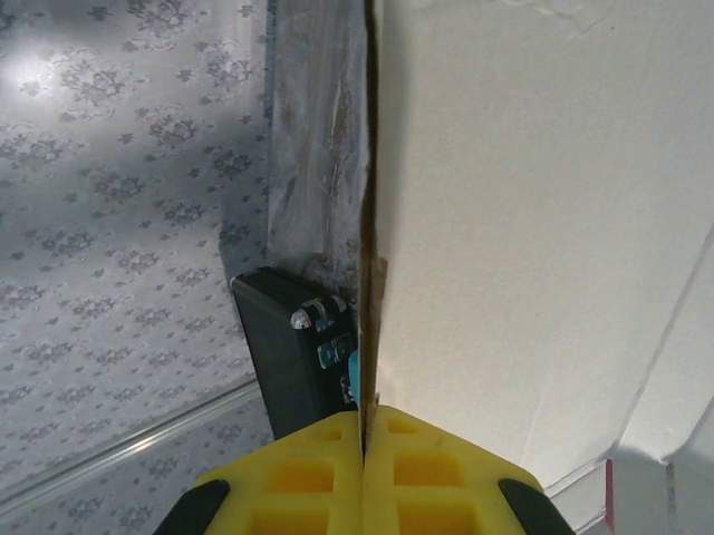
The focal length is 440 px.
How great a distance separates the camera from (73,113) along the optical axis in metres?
0.396

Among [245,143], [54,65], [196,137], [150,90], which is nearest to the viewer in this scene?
[54,65]

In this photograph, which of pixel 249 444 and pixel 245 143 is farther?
pixel 249 444

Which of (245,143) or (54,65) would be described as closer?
(54,65)

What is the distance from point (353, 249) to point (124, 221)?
27.8cm

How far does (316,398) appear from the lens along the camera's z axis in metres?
0.467

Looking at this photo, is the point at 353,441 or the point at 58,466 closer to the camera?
the point at 353,441

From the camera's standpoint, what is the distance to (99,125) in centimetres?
41.6

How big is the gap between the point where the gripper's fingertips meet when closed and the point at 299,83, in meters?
0.386

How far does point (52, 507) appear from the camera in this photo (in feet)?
2.397

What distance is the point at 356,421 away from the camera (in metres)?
0.083

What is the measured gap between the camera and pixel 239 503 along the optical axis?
0.193ft

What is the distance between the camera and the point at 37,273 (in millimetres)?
483

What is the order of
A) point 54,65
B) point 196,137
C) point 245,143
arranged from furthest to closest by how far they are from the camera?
point 245,143
point 196,137
point 54,65

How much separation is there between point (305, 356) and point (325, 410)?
0.238ft

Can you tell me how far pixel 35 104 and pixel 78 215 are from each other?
0.417 feet

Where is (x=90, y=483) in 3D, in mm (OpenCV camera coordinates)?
(-474, 382, 764)

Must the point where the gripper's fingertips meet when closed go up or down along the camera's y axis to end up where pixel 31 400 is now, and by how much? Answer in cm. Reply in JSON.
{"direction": "down", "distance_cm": 15.2}

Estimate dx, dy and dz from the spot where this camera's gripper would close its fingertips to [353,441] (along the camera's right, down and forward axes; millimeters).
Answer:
(-2, -5, -17)

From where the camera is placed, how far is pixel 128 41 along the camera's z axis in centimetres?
38.3

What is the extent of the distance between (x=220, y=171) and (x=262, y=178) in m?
0.062

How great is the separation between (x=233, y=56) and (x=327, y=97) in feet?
0.446

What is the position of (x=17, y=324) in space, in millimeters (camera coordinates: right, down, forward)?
(-407, 68, 514)

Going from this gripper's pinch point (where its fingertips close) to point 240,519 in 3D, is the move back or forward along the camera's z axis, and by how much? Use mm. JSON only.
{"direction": "back", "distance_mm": 38}

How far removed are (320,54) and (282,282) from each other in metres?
0.266

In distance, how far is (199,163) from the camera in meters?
0.507

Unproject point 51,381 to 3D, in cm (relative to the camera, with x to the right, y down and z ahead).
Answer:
(-43.3, 16.1, 60.8)
